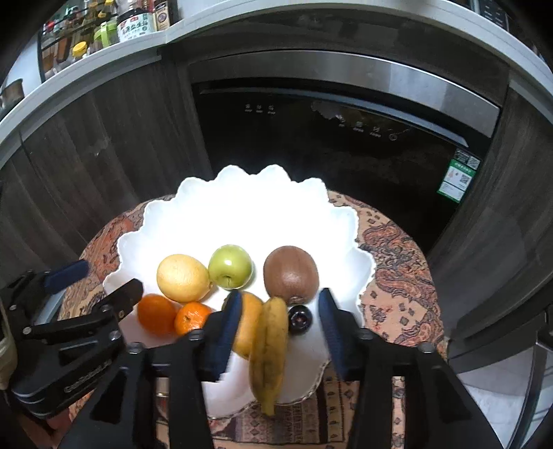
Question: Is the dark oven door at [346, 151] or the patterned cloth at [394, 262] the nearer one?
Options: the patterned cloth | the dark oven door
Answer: the patterned cloth

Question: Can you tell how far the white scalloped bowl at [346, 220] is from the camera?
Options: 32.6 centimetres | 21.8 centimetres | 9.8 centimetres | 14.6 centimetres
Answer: 21.8 centimetres

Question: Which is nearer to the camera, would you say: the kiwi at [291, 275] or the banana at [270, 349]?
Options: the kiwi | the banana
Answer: the banana

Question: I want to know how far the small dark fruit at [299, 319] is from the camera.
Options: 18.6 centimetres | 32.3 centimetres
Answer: 18.6 centimetres

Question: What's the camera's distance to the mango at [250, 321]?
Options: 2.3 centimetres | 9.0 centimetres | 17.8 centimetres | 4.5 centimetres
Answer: 17.8 centimetres

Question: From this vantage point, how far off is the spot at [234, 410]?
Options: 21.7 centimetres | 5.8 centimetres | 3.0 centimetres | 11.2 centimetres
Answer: 11.2 centimetres

